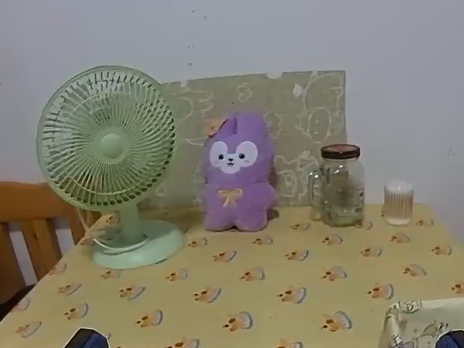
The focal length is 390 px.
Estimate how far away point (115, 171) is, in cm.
52.6
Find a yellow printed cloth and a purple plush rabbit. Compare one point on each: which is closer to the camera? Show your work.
Yellow printed cloth: at (275, 315), depth ≈ 47.3 cm
Purple plush rabbit: at (240, 195), depth ≈ 70.3 cm
Depths: 47.3 < 70.3
Closer: yellow printed cloth
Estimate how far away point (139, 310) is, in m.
0.499
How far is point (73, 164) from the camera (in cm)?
49.8
